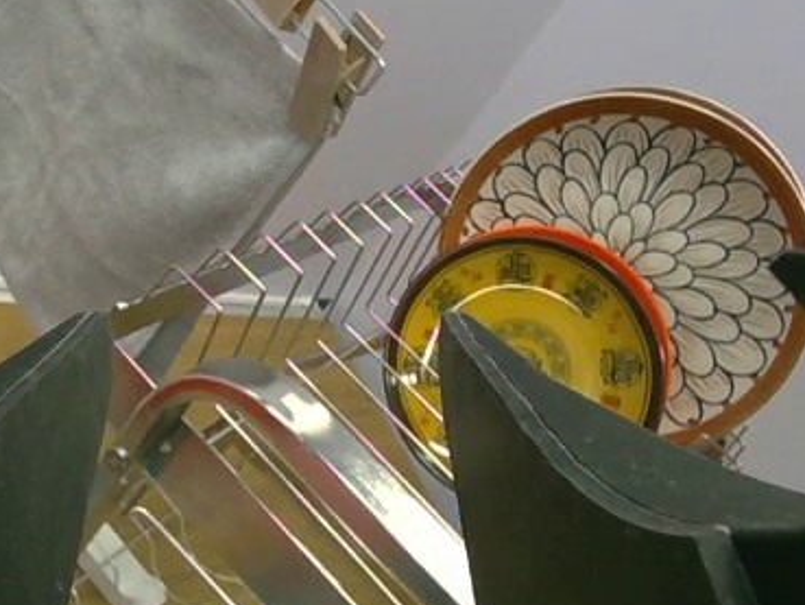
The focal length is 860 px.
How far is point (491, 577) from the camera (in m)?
0.112
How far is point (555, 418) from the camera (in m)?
0.096
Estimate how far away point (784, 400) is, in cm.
73.0
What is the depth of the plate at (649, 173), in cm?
45.9
